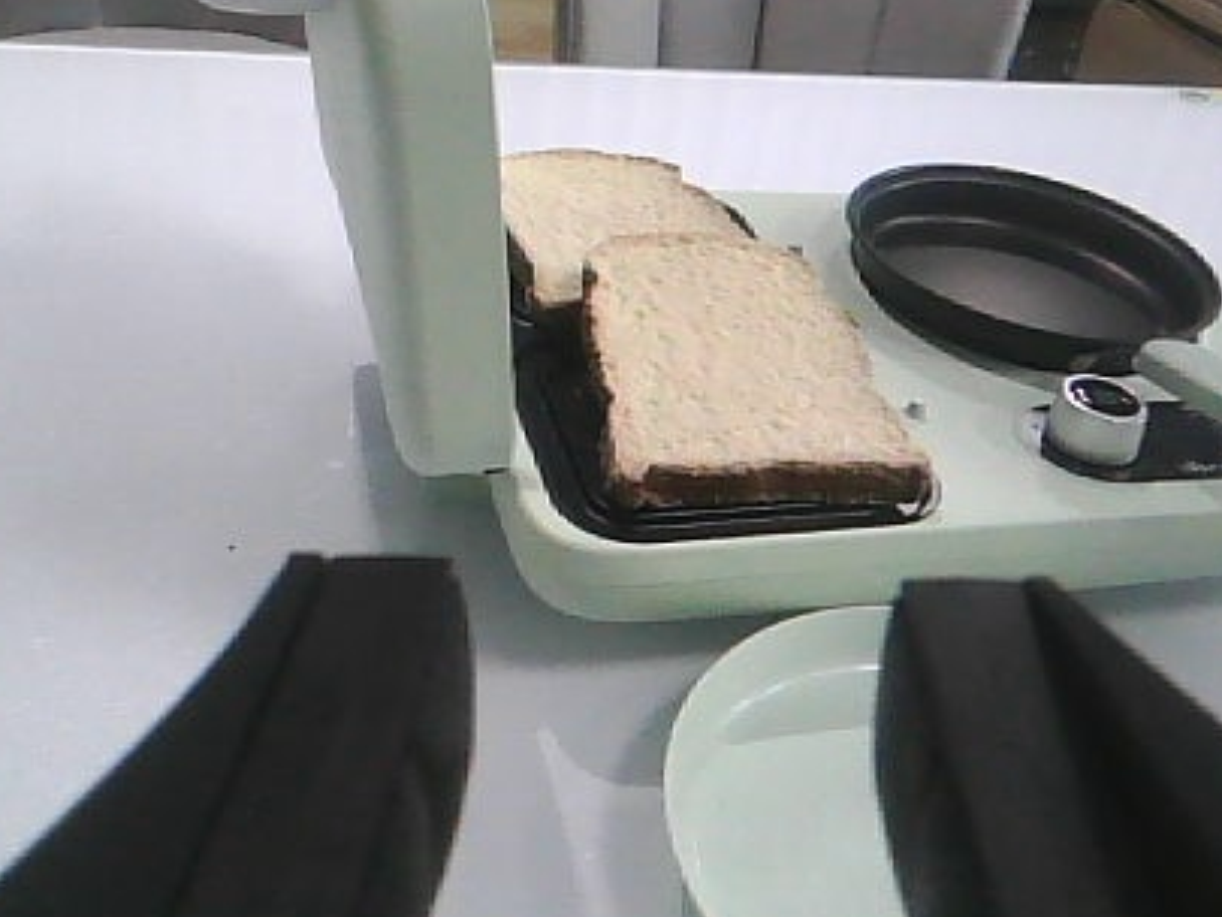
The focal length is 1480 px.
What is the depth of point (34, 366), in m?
0.585
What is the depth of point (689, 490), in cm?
46.6
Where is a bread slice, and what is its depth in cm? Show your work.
Location: (731, 369)
Edges: (596, 372), (871, 368)
Size in pixels = √((871 - 596)² + (372 - 368)²) = 275 px
Real size ≈ 9.9 cm
Depth = focal length × real size / size in pixels = 1480 × 9.9 / 275 = 53.3 cm
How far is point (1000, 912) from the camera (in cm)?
8.2
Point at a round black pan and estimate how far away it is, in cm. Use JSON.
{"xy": [1027, 269], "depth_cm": 68.2}
